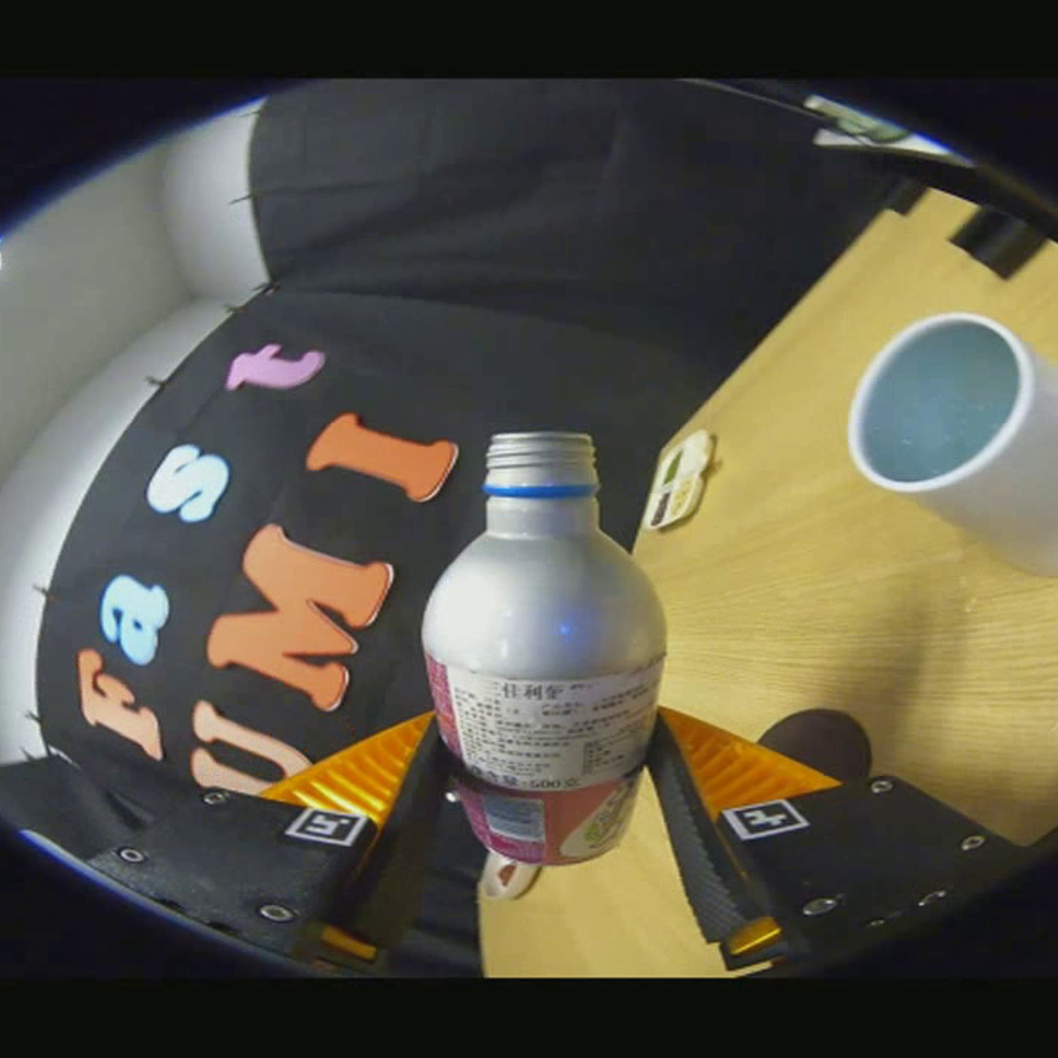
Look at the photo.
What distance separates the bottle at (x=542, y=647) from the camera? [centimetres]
Its depth is about 9.8 cm.
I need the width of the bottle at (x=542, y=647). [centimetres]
5.7 cm, roughly.
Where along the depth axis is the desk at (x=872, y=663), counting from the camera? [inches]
Close to 7.4 in.
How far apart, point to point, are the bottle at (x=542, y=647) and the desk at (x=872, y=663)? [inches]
Around 7.7 in, point to point.
